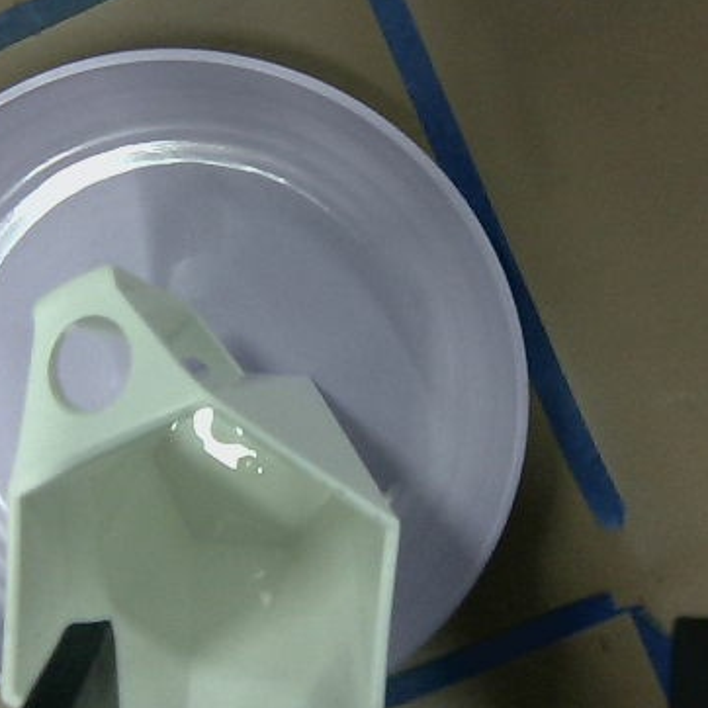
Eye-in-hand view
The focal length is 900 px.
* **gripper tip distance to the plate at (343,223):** 13.7 cm
